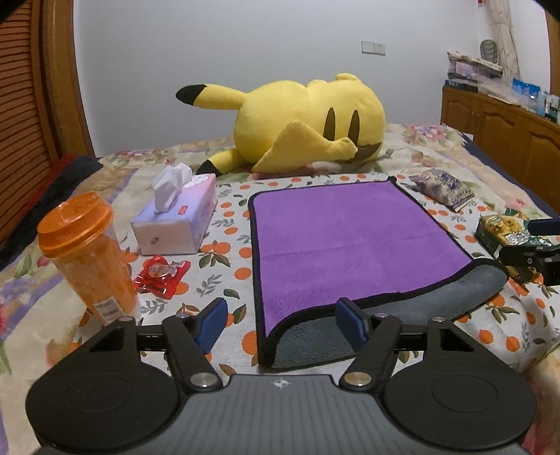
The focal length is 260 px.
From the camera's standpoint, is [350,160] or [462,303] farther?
[350,160]

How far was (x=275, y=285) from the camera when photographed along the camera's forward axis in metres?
0.28

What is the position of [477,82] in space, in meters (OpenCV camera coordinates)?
(1.252, -1.035, 1.076)

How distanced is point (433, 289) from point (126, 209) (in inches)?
22.05

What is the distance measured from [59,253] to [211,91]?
50.1 centimetres

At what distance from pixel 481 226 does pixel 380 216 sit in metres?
0.17

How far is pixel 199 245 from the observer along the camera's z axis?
34.3 cm

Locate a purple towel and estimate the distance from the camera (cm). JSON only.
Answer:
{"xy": [350, 238], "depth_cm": 34.4}

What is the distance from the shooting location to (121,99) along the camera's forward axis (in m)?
1.27

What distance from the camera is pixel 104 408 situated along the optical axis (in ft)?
0.13

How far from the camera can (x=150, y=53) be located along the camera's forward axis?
1.13 meters

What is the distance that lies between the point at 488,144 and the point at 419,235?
144.3 centimetres

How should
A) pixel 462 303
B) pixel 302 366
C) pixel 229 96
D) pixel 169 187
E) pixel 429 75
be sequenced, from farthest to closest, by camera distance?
pixel 429 75, pixel 229 96, pixel 169 187, pixel 462 303, pixel 302 366

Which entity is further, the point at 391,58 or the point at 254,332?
the point at 391,58

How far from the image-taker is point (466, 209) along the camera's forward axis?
0.41 metres

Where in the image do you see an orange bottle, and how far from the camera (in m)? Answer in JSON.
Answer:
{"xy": [87, 255], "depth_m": 0.174}

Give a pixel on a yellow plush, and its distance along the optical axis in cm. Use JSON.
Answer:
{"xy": [300, 122], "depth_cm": 46.9}

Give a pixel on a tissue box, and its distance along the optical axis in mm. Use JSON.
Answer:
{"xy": [178, 217], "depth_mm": 308}

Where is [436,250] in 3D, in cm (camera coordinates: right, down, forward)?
(21.0, 1.0, 31.4)

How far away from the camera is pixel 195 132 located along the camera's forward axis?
4.935 ft

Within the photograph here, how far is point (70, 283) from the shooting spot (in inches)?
7.14

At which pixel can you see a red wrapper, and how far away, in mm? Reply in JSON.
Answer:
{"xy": [161, 276], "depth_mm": 281}
